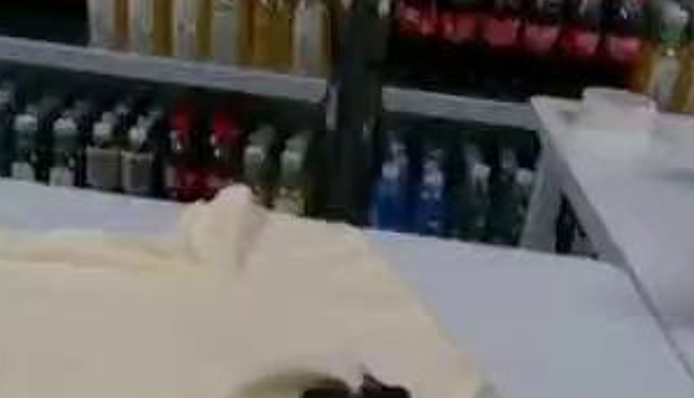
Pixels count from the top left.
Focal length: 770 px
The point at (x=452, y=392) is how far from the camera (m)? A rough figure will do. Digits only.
0.45
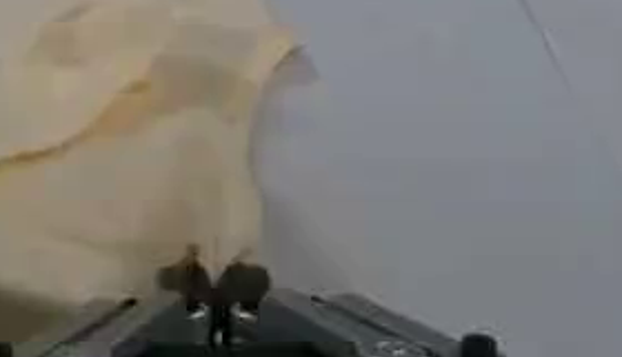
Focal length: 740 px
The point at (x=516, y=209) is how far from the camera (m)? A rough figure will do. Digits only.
0.34
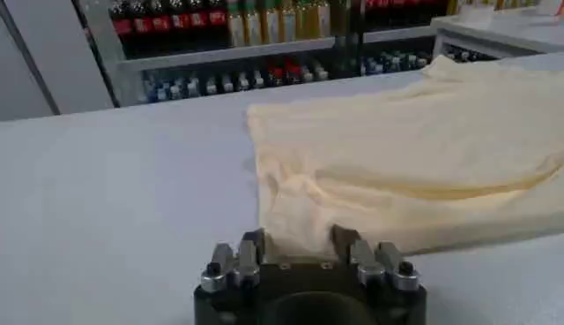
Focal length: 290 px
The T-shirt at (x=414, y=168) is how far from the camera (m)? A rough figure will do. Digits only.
0.30
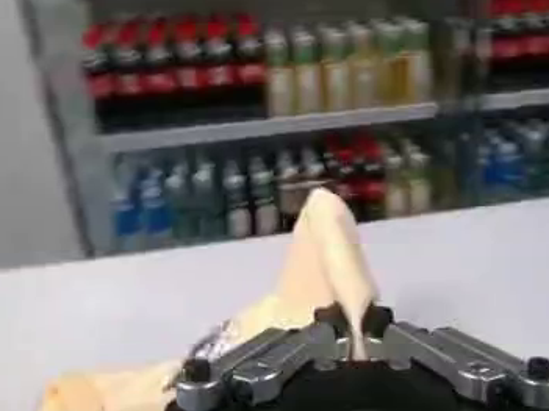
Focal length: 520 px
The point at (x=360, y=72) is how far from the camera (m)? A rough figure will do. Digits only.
1.28
